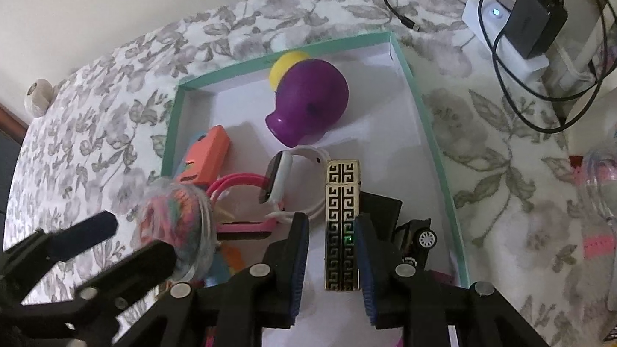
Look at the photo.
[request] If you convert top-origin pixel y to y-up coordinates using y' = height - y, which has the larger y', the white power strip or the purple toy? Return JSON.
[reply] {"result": "the white power strip"}
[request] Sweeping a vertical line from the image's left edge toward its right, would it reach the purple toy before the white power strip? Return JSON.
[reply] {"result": "yes"}
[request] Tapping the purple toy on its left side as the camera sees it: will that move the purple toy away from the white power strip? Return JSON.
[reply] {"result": "no"}
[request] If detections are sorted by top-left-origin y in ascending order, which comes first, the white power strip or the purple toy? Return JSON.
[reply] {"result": "the white power strip"}
